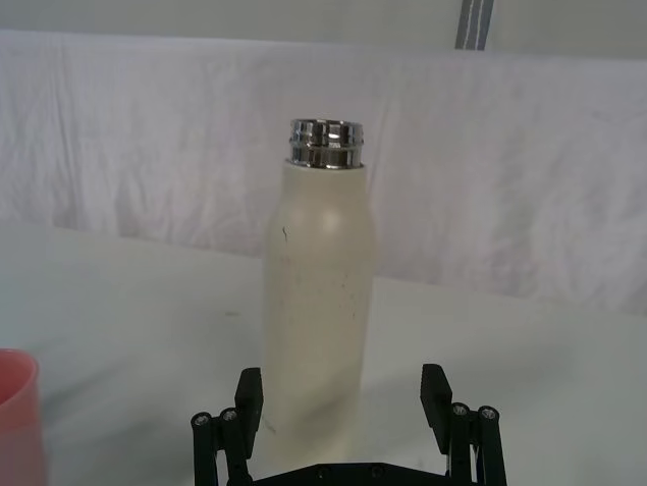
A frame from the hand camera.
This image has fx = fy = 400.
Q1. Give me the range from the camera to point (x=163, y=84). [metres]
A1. 0.624 metres

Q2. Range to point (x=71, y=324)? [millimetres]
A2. 417 millimetres

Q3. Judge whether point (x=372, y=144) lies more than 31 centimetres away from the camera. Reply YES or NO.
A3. YES

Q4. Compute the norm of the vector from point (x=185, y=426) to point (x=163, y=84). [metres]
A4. 0.523 metres

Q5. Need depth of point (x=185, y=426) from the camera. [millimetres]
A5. 300 millimetres

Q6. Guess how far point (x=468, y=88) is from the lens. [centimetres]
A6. 52.9 centimetres

